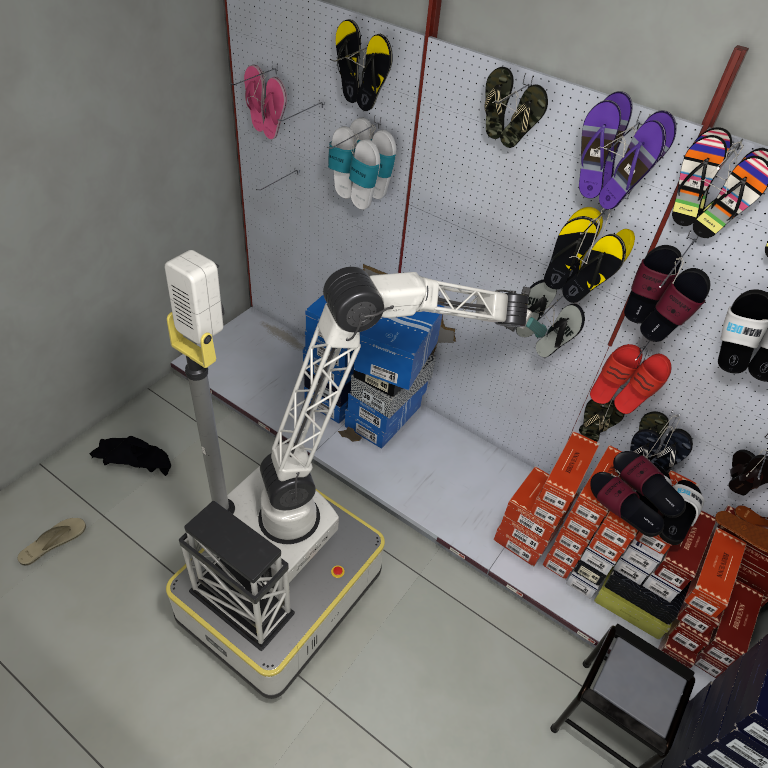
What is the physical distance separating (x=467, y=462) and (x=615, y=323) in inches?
37.99

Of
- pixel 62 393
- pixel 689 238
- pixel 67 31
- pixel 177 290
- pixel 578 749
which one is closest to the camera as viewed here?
pixel 177 290

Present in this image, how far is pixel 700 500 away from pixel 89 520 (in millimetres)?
2349

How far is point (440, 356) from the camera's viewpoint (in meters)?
2.900

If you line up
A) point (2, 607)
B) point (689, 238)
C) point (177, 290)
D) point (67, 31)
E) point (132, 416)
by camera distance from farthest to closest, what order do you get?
point (132, 416) → point (2, 607) → point (67, 31) → point (689, 238) → point (177, 290)

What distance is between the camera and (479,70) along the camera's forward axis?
2057mm

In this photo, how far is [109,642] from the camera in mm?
2401

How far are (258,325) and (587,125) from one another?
2095 millimetres

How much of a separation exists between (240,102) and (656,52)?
1.674 m

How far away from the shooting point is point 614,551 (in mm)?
2275

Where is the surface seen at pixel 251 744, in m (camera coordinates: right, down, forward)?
(-0.443, 1.206, 2.205)

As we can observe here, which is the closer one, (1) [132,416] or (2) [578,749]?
(2) [578,749]

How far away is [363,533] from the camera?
247.6cm

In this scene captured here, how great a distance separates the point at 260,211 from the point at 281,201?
172 millimetres

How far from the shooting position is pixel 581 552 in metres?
2.409

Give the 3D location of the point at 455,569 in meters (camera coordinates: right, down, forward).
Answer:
(0.294, 0.763, 2.712)

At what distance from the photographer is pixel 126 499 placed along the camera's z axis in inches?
111.10

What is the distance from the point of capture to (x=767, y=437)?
218.0 centimetres

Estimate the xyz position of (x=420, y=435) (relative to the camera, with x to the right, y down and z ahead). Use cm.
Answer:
(16.8, 23.6, 302.7)

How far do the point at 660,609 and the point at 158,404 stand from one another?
7.731ft

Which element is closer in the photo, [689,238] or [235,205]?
[689,238]

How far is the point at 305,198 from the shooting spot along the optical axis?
9.333 feet

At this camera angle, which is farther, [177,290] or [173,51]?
[173,51]
